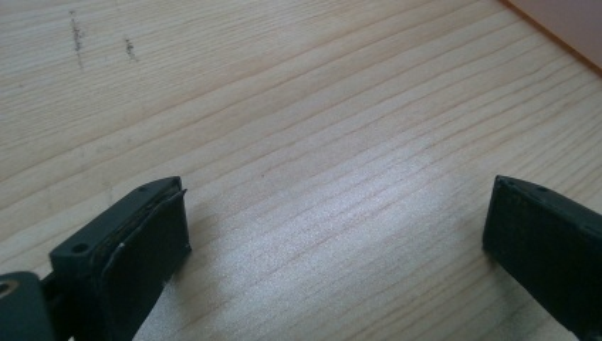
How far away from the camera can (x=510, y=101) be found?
0.410 ft

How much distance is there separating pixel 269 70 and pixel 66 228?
97mm

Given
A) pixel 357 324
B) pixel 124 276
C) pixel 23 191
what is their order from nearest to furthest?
1. pixel 124 276
2. pixel 357 324
3. pixel 23 191

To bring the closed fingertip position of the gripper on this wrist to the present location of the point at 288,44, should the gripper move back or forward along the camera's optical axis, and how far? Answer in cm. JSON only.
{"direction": "forward", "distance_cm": 2.7}

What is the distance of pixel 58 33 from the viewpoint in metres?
0.146

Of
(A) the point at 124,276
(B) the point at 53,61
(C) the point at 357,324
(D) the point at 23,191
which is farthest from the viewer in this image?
(B) the point at 53,61

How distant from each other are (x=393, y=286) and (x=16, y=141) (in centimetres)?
15.2

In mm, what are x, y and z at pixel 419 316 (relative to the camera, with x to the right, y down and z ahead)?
(36, 44, 93)

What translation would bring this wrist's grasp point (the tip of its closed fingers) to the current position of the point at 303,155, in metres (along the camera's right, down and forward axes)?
(-0.009, -0.013, 0.003)

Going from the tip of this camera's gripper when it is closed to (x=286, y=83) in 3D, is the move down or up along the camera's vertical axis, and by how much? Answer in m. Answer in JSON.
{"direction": "up", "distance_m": 0.045}

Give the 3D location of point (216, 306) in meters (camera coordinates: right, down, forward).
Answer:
(-0.026, 0.042, 0.095)

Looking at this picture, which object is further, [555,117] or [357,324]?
[555,117]

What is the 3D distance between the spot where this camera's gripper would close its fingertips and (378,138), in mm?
29

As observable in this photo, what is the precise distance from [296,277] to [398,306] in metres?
0.033

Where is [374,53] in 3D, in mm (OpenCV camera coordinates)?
(32, -52, 137)

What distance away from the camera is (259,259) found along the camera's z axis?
0.101 m

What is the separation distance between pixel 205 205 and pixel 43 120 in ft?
0.265

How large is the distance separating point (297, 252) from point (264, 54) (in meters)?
0.088

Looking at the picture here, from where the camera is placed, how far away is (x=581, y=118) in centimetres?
12.1

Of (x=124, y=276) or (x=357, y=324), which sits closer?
(x=124, y=276)

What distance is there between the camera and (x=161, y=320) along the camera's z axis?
3.60 inches

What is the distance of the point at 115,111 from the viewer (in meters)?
0.126

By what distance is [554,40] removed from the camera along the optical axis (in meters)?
0.138

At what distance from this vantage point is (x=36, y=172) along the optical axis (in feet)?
0.378

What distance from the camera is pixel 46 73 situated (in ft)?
0.445

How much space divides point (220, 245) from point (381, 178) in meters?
0.061
